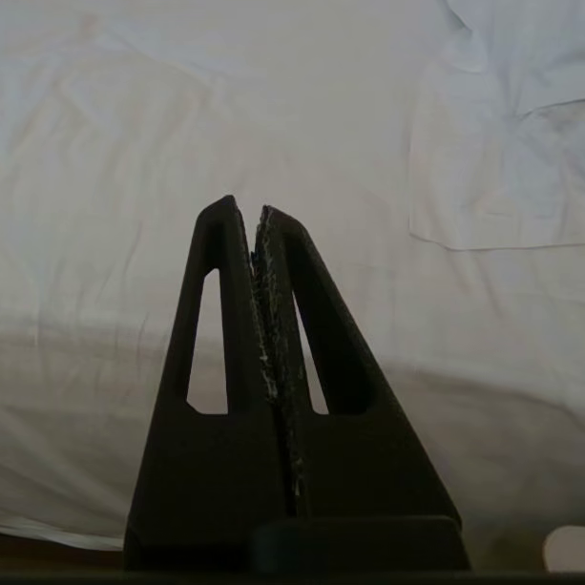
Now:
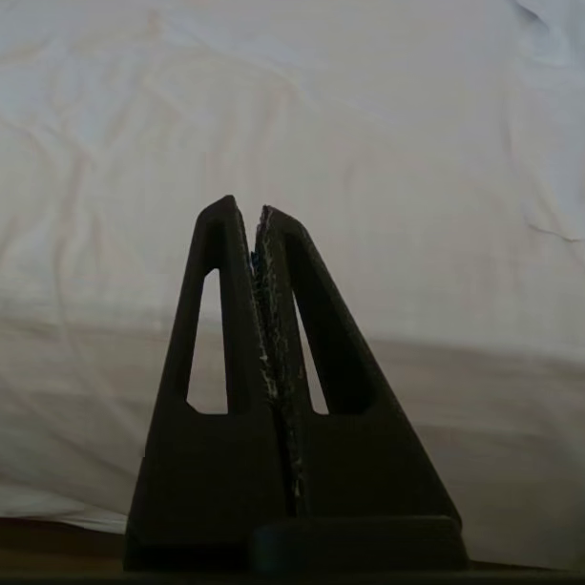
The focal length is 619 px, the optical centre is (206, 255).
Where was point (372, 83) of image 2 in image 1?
[286, 89]
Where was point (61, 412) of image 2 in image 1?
out of view
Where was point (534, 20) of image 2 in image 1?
[461, 24]
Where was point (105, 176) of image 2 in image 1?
[1, 181]
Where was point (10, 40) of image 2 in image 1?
out of view
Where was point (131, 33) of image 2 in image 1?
[60, 38]
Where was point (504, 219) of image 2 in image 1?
[388, 228]
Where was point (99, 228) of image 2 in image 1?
out of view
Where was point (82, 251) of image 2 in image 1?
out of view
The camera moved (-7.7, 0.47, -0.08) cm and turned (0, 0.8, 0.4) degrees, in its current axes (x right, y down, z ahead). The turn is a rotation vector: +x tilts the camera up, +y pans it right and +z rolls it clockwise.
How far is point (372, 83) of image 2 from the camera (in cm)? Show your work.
Match in image 1: (286, 89)
Lens distortion: small
Corrected for the turn = (286, 89) rotated by (0, -0.8, -0.4) degrees = (276, 89)
Disparity in x = 276 - 372 = -96 px
Pixels from centre = 276 - 206 = 70 px
Depth = (focal length * move right - pixels from centre * move ahead) / disparity = (619 * (-7.7) - 70 * (-0.08)) / (-96) = (-4766.3 - (-5.6)) / (-96) = -4760.7 / (-96) = 49.6 cm
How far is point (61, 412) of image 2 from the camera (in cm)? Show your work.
Match in image 1: out of view, so can't triangulate
Depth by eye ~ 39.7 cm
